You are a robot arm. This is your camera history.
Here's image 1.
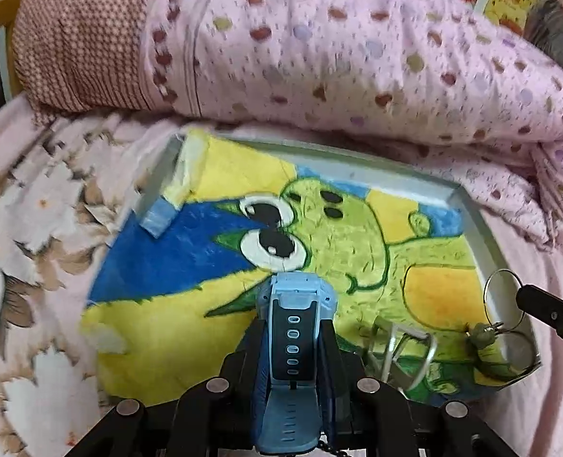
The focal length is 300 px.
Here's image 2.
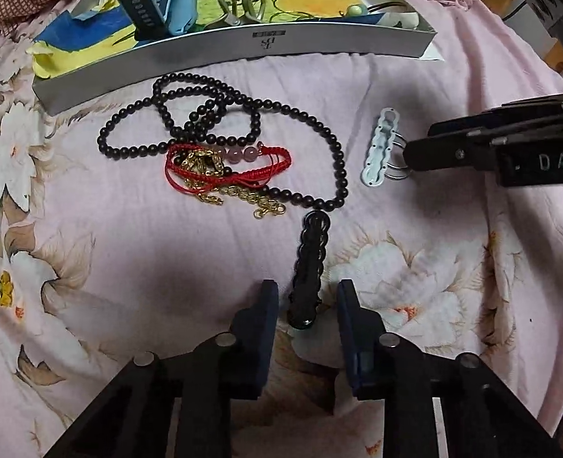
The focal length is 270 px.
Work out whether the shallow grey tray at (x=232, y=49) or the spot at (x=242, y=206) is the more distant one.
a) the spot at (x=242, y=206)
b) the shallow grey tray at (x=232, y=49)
b
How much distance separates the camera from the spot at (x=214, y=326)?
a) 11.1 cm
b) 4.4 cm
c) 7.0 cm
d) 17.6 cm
a
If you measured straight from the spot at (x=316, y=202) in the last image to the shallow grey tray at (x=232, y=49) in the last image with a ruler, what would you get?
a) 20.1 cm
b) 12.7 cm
b
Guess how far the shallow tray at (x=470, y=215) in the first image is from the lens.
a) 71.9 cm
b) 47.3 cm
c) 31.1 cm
c
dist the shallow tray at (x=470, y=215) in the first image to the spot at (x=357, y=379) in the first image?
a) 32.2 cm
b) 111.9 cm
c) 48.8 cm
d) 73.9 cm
a
